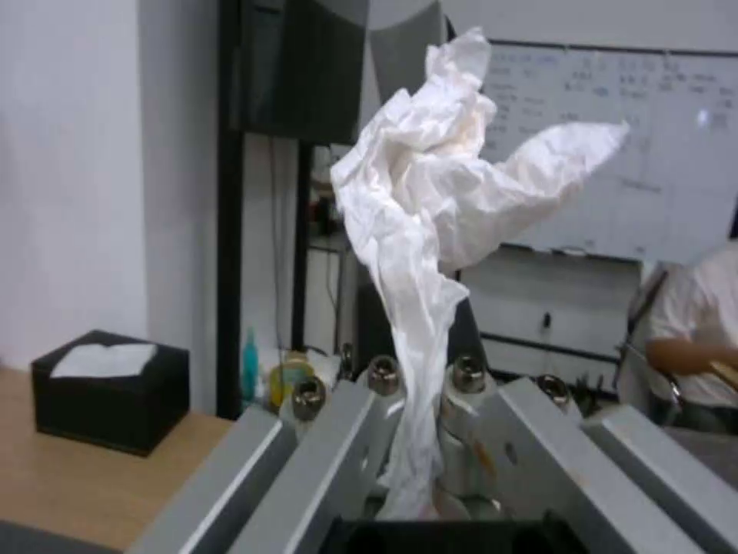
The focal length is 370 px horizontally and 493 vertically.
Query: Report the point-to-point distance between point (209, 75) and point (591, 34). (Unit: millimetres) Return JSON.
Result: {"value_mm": 2292}
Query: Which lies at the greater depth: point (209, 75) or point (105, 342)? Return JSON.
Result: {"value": "point (209, 75)"}
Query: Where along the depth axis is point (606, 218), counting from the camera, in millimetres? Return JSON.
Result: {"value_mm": 2334}
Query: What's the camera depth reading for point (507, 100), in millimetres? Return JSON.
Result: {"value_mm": 2263}
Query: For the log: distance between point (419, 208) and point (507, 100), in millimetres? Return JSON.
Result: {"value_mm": 2429}
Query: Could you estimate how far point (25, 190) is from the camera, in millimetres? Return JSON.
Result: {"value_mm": 682}
